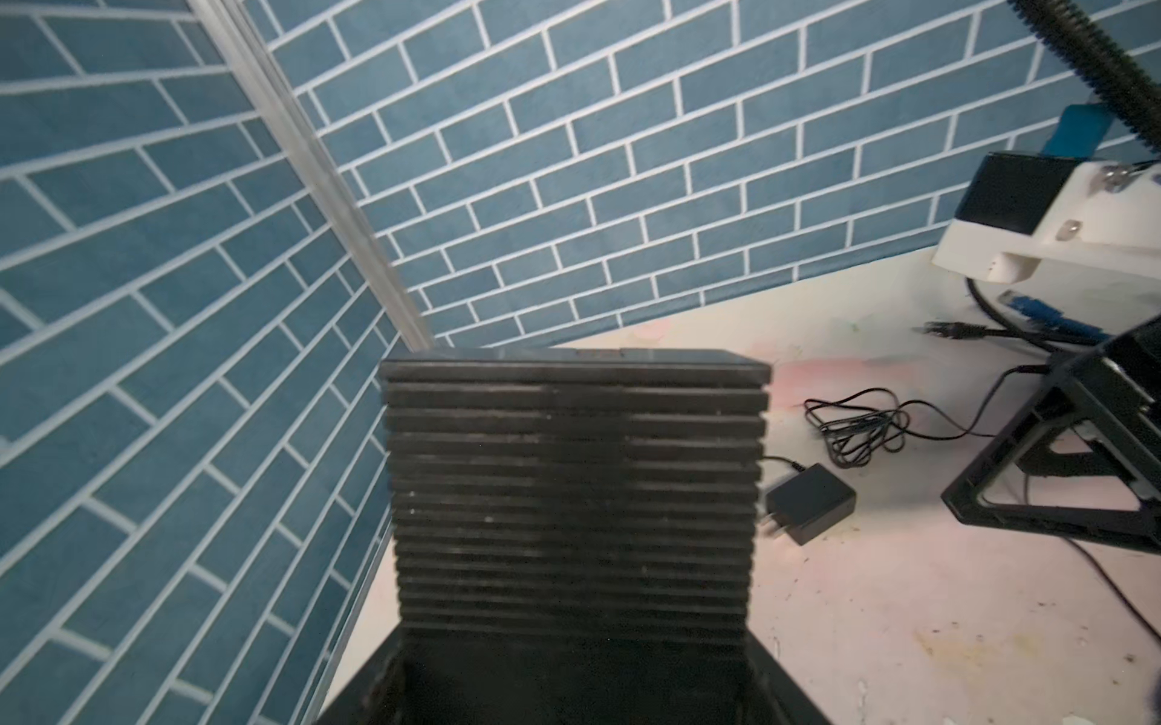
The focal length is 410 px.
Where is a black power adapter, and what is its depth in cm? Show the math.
Position in the image: (812, 502)
Opposite edges: (777, 523), (842, 481)
Size in the image = sqrt((842 - 777)^2 + (523 - 481)^2) = 77 px
True size ≈ 5.5 cm
Distance = focal length * true size / size in the image = 410 * 5.5 / 77 = 29.3 cm
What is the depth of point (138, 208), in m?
0.334
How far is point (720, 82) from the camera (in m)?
0.445
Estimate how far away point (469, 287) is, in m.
0.624
